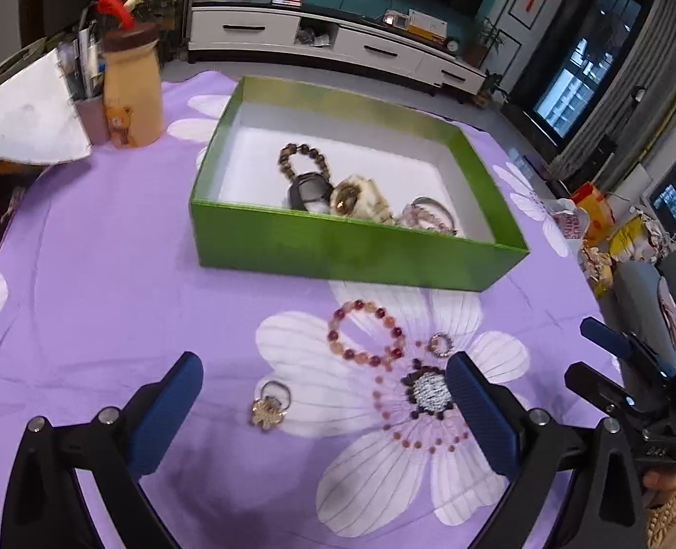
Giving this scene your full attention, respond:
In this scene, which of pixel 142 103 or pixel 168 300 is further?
pixel 142 103

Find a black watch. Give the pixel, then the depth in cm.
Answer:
(309, 192), 27.0 cm

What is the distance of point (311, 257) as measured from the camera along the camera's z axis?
0.703 feet

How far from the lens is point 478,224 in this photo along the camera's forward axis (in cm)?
30.2

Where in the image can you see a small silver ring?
(440, 344)

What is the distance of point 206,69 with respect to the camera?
1235 millimetres

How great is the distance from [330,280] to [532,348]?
238 mm

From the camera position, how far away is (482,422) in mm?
80

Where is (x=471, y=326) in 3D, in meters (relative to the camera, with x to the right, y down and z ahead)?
(0.128, 0.050, 0.263)

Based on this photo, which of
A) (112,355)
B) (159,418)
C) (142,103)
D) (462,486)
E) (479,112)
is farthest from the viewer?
(479,112)

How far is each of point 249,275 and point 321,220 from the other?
81 mm

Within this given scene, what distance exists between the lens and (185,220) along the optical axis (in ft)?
0.761

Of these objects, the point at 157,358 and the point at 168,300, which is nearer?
the point at 157,358

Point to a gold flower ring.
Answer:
[270,405]

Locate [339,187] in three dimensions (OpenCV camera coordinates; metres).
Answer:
(0.002, -0.075, 0.249)

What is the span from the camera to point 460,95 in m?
1.930

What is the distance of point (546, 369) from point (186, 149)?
0.469 m

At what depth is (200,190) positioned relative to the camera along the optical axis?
0.179 metres

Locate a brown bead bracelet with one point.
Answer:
[303,150]

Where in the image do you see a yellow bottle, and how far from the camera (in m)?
(132, 92), 0.206 m

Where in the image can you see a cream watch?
[362, 201]

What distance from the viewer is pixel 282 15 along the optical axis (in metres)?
1.142

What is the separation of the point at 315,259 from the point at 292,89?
20.7cm
